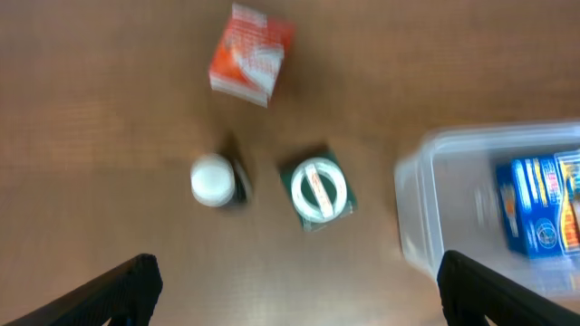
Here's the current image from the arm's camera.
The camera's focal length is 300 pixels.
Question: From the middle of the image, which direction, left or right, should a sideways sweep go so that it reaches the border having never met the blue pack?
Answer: Left.

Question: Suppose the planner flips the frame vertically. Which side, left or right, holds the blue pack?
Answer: Right.

